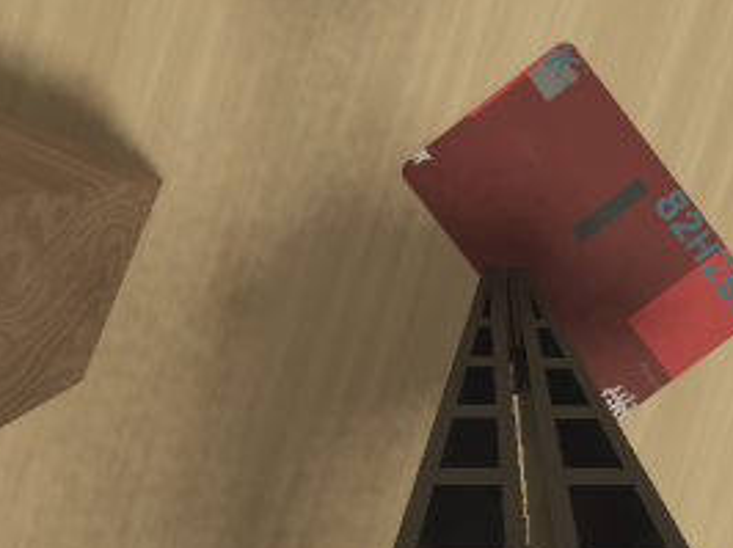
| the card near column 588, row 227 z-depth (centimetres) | 15.2 |
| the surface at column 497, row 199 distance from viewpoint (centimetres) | 15.5 |
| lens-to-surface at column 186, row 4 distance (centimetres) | 16.1 |
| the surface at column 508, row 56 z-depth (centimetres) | 14.8 |
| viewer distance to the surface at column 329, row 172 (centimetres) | 16.3 |
